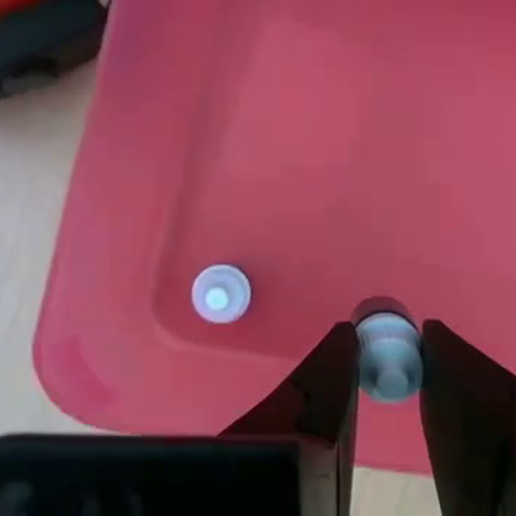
* **width (the white cap at column 221, row 291) (centimetres):** 2
* **the white cap at column 221, row 291 camera distance (centimetres):** 16
